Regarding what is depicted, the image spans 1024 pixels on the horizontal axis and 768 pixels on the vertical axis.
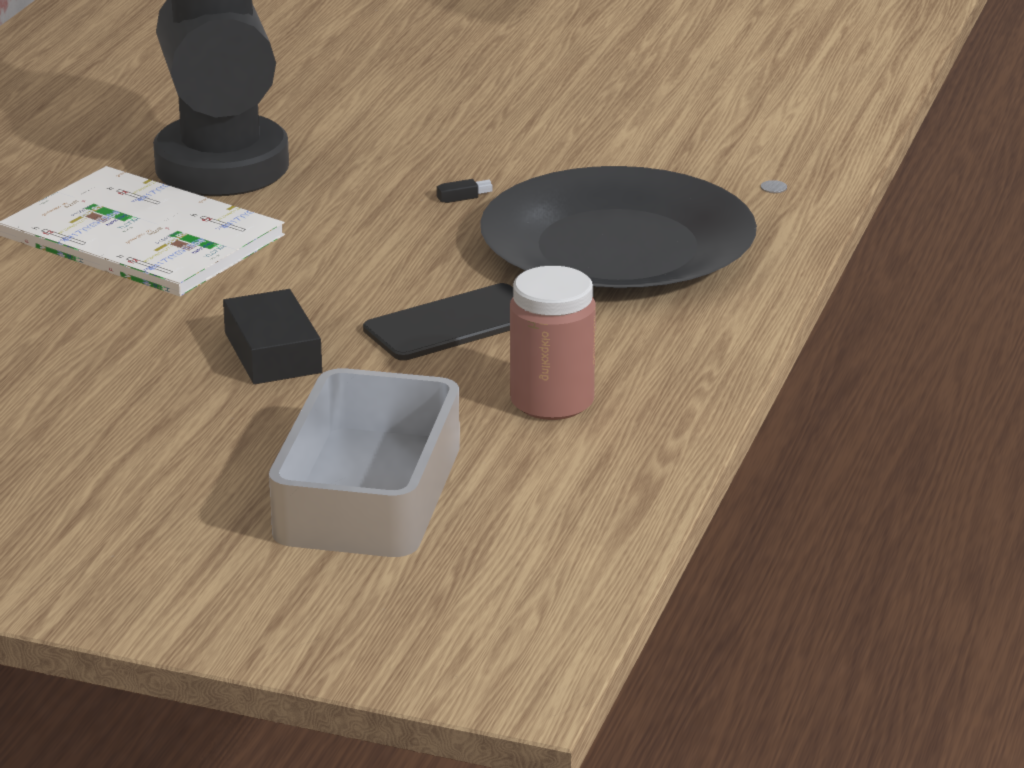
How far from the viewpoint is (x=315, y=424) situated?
220.4 centimetres

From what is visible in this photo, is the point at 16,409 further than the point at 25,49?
No

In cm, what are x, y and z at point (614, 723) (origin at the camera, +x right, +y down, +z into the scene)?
(11.6, 38.6, 313.7)

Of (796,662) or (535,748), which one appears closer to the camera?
(535,748)

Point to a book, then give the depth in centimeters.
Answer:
[142,230], 256.0 centimeters

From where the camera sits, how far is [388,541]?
209.2cm

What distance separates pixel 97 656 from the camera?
1.99 m

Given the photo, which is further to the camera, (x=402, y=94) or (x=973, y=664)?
(x=973, y=664)

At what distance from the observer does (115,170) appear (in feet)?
8.78

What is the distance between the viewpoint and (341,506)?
6.840 ft

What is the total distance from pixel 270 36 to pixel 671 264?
0.69 meters

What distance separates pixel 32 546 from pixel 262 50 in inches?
26.32

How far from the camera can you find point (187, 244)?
99.77 inches

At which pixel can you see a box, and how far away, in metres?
[272,336], 2.335 metres

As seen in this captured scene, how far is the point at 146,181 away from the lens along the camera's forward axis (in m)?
2.65

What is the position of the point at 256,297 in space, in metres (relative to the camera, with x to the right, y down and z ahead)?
(-0.222, -0.075, 2.397)

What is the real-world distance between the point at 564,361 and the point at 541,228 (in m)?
0.36

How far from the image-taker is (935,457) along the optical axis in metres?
3.65

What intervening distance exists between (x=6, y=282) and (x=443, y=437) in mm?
538
